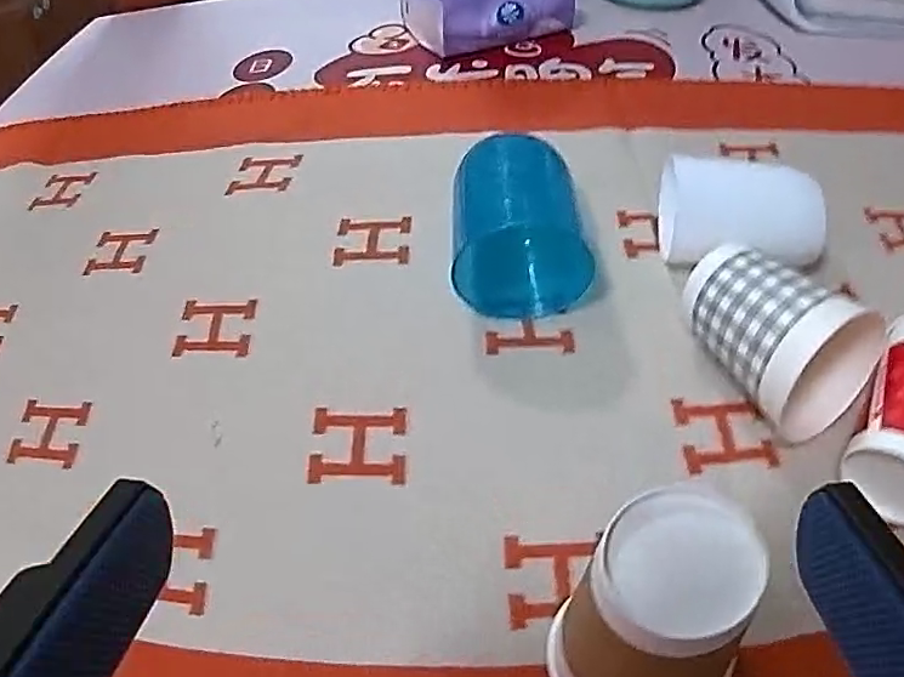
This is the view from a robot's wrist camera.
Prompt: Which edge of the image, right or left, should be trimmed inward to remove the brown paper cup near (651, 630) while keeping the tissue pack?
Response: Right.

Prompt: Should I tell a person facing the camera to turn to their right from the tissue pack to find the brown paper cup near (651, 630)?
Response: No.

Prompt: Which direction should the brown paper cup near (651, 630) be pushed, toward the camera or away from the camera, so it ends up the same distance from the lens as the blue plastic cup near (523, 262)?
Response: Away from the camera.

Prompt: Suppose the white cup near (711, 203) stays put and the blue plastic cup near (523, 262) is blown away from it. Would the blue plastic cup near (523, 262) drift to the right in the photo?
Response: No.

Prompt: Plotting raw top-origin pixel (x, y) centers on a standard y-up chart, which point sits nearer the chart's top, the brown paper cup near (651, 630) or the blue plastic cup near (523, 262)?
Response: The brown paper cup.

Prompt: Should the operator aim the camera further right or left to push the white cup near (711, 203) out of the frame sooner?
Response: Left.

